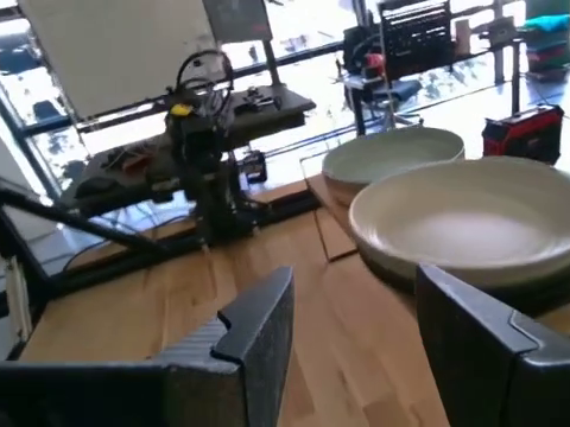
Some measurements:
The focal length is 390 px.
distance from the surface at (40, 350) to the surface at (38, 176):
135.5 in
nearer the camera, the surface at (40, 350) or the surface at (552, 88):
The surface at (40, 350)
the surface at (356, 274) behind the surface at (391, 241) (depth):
10.3 in
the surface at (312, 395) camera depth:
16.7 in
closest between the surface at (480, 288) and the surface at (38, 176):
The surface at (480, 288)
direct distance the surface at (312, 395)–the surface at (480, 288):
10.3 in
